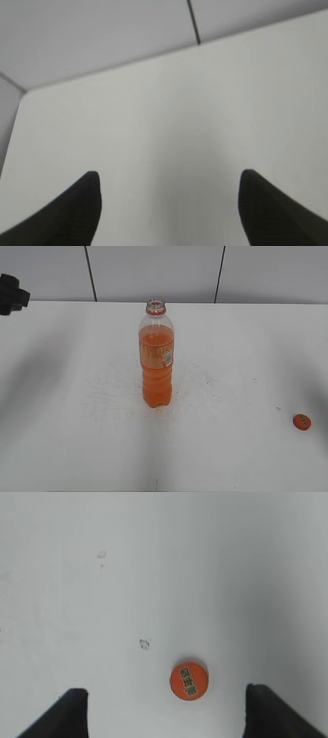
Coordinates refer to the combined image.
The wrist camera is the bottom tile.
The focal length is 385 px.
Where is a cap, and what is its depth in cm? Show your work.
Position in the image: (189, 680)
Edges: (189, 659), (189, 700)
Size in the image = 700 - 659 = 41 px
True size ≈ 2.9 cm
Depth = focal length * true size / size in the image = 385 * 2.9 / 41 = 27.2 cm
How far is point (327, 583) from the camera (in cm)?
28.4
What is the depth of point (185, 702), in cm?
28.8
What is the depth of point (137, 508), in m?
0.31
